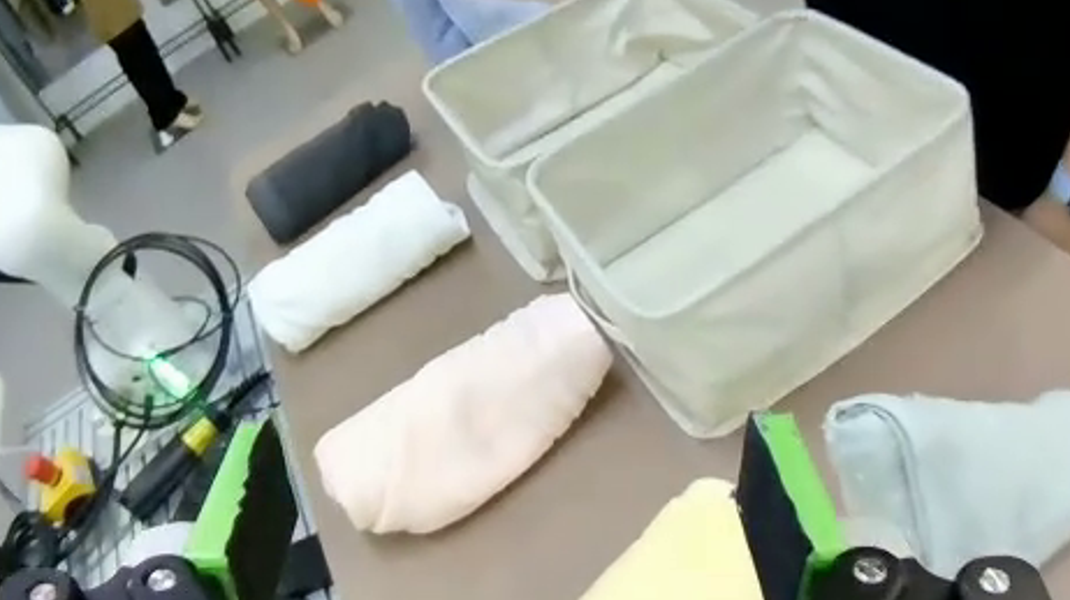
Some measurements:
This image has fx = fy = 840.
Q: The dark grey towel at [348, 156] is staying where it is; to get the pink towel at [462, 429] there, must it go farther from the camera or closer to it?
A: farther
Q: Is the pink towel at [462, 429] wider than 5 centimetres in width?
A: yes
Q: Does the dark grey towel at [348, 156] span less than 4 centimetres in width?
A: no
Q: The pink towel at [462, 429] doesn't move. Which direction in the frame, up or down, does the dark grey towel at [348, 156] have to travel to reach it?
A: down
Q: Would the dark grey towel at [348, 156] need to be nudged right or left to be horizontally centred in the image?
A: right
